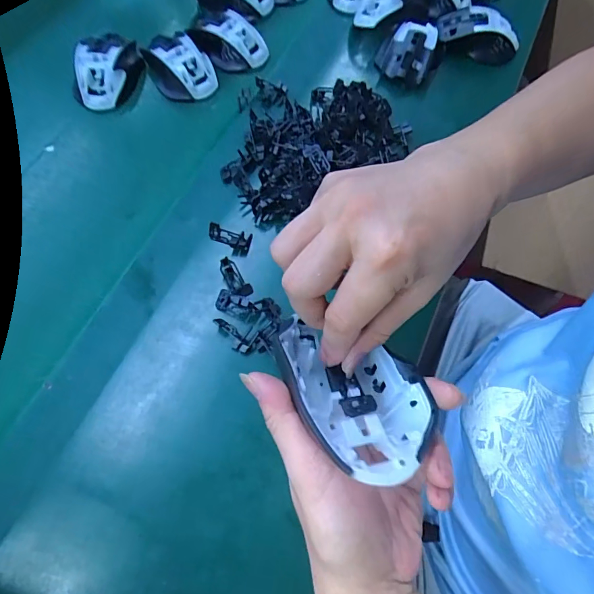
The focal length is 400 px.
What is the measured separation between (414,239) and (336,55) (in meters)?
0.490

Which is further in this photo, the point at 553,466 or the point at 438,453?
the point at 553,466

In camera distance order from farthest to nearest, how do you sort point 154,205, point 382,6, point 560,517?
point 382,6
point 154,205
point 560,517

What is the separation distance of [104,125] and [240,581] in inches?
20.72

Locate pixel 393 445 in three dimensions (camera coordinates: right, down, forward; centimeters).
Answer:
(5.2, 8.1, 21.8)

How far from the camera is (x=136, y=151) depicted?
1.594ft

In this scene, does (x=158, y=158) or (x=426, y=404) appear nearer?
(x=426, y=404)

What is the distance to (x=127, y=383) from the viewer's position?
0.367 m

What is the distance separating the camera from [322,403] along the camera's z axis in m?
0.245

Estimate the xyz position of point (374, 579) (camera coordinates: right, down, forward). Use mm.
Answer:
(40, 145, 205)

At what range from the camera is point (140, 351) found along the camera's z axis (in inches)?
14.88

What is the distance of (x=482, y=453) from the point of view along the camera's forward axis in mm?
295

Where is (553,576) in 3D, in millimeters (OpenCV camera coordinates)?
(142, 155, 222)

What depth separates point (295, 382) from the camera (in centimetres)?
22.3

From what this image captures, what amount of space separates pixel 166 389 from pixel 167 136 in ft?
1.028

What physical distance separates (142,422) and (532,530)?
0.304 meters

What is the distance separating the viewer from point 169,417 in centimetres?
35.6

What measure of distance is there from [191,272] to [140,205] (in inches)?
4.32

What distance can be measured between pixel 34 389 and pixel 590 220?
2.276ft

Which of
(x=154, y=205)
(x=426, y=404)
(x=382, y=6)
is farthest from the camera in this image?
(x=382, y=6)

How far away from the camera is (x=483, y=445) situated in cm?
29.9

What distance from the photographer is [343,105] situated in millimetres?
501

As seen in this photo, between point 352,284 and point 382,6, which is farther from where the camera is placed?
point 382,6
